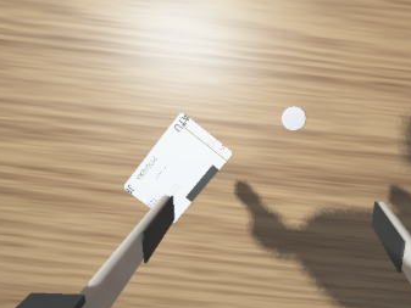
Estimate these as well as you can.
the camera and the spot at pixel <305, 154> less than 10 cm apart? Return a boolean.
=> False
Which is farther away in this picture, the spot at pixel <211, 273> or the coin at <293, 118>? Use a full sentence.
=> Between the coin at <293, 118> and the spot at pixel <211, 273>, the one that lies farther from the camera is the spot at pixel <211, 273>.
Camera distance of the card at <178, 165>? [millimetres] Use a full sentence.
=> The distance from the camera to the card at <178, 165> is 280 mm.
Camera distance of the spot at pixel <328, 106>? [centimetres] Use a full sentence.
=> From where the picture was taken, the spot at pixel <328, 106> is about 24.3 cm away.
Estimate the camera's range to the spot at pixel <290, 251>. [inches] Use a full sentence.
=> From the viewpoint of this photo, the spot at pixel <290, 251> is 11.1 in away.
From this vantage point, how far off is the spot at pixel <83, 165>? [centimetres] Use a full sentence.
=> In camera coordinates, the spot at pixel <83, 165> has a depth of 29.7 cm.
